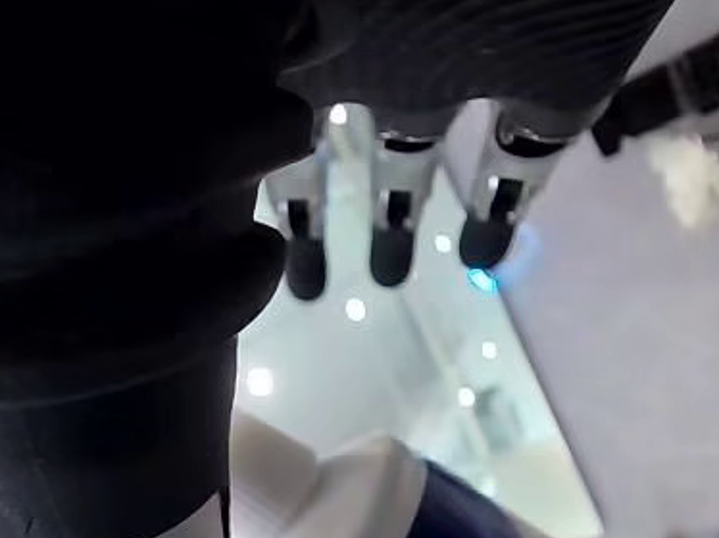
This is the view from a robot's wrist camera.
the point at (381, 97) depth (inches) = 4
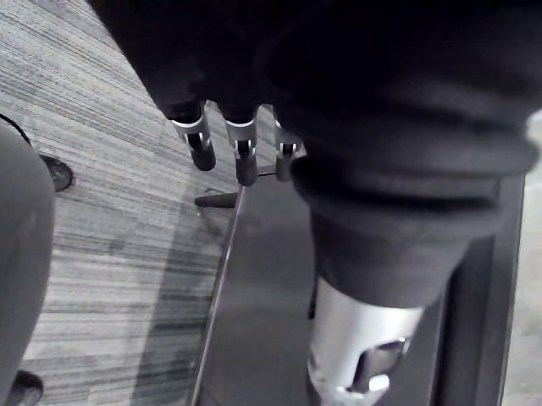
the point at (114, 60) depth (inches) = 22
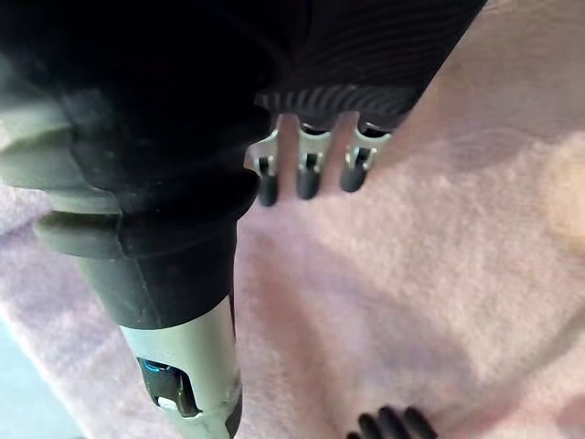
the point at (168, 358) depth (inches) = 3
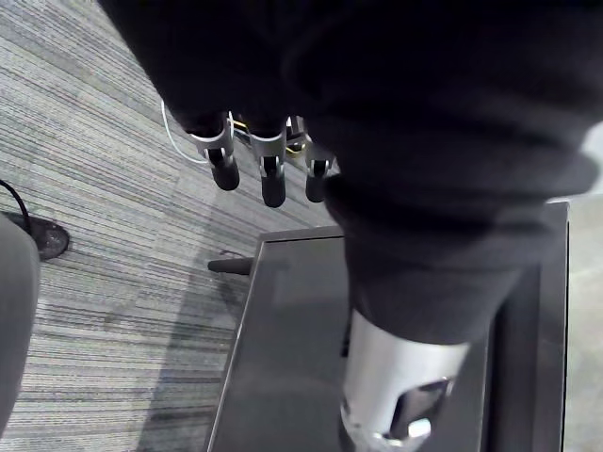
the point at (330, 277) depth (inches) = 14
